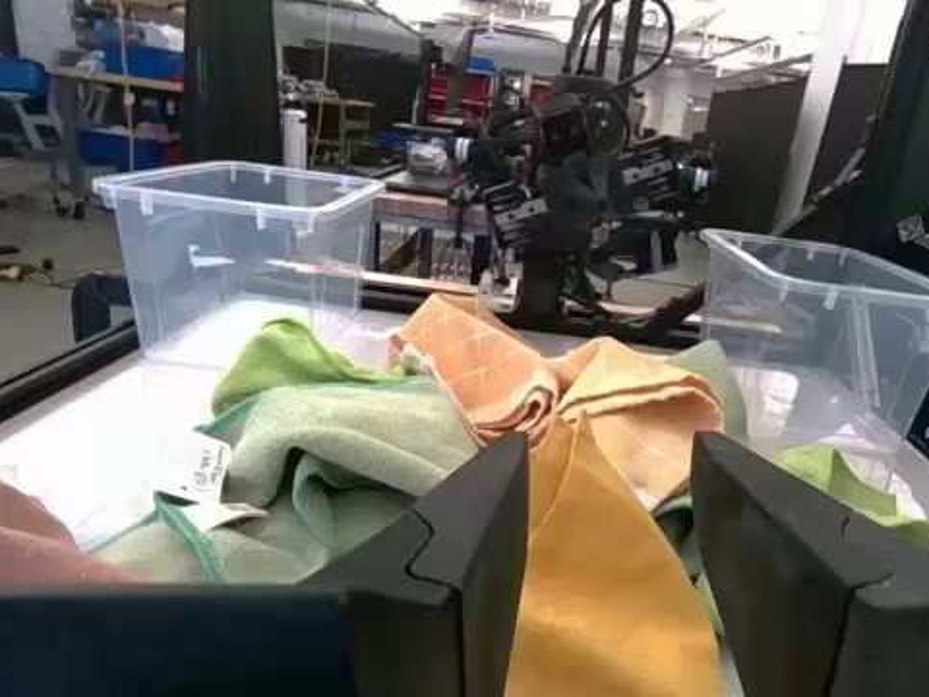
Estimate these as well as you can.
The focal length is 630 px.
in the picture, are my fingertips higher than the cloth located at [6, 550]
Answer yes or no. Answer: Yes
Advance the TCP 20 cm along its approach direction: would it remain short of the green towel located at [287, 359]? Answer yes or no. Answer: Yes
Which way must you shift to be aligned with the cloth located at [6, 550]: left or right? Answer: Left
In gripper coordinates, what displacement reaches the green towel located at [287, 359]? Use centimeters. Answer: Left by 19.9 cm / down by 9.5 cm / forward by 30.6 cm
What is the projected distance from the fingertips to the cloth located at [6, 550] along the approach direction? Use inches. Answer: 4.4 in
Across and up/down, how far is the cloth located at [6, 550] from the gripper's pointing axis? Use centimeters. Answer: Left by 23.5 cm / down by 10.6 cm
